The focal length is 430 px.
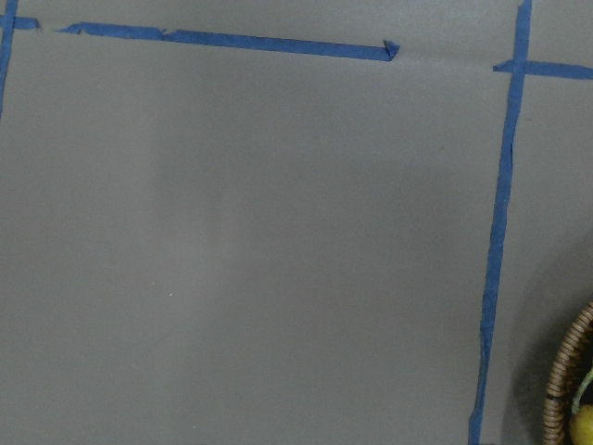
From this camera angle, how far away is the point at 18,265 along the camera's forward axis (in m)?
0.34

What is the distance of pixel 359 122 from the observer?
31.7 centimetres

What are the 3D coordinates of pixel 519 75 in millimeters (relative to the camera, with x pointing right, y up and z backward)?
(160, 105, -308)

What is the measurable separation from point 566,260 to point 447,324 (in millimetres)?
94

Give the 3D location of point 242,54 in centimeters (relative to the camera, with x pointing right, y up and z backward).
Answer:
(-4.2, 12.7, -32.5)

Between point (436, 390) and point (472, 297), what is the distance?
0.07m

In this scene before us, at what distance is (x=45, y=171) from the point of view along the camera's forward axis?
0.34 m

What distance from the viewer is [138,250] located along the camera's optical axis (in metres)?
0.33

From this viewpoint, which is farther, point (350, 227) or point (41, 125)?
point (41, 125)

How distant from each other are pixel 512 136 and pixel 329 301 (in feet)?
0.58

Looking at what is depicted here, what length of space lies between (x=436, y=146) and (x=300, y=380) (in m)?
0.20

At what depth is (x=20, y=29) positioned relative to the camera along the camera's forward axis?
0.34m

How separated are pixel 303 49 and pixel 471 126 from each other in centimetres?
13.6

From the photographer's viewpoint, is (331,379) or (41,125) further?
(41,125)

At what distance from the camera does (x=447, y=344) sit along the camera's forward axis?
1.008 ft

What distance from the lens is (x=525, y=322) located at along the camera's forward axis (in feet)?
0.99

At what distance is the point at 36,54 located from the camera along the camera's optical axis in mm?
339

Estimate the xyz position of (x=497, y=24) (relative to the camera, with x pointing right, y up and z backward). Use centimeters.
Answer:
(14.5, 14.3, -31.1)

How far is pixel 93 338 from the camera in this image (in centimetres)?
32.9

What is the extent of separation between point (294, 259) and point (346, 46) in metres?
0.16
